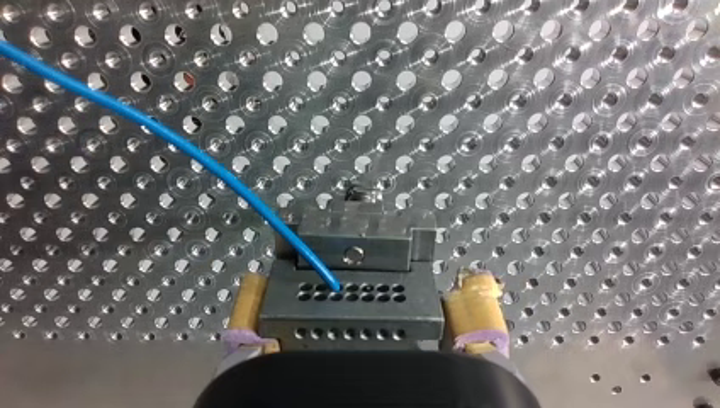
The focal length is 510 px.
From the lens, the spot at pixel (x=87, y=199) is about 274 millimetres away.
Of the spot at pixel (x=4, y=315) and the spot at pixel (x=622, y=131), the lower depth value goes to the spot at pixel (x=622, y=131).
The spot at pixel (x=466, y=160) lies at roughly 257 millimetres from the camera.
